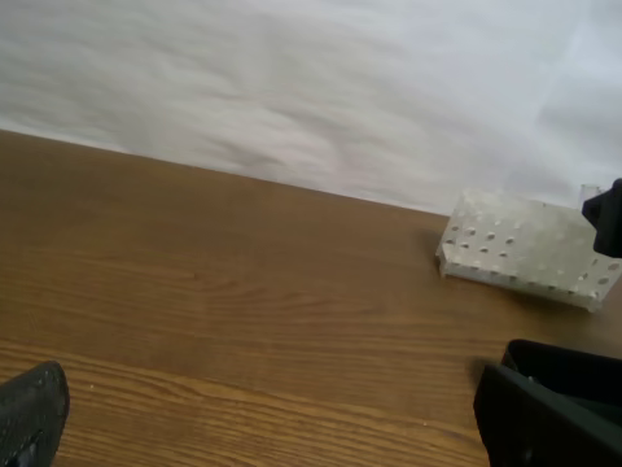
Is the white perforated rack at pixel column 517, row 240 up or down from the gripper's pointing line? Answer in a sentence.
Move down.
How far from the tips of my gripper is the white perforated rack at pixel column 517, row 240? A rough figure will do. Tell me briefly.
448mm away.
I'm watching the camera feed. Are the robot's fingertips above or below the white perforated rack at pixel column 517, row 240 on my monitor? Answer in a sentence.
The robot's fingertips appear below the white perforated rack at pixel column 517, row 240 in the photo.
